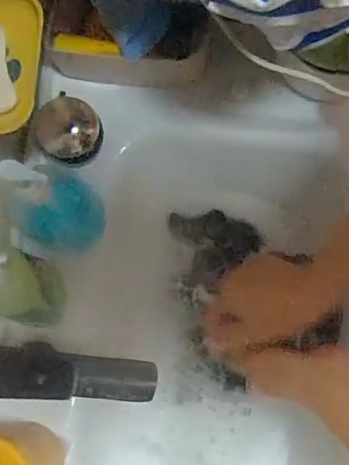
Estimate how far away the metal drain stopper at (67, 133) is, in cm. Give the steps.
Opposite edges: (31, 128), (103, 128)
True span ≈ 8.4 cm
Apparent span = 103 - 31 = 72 px
Focal length ≈ 490 px
Distance = focal length · true span / apparent span = 490 · 8.4 / 72 = 57.2 cm
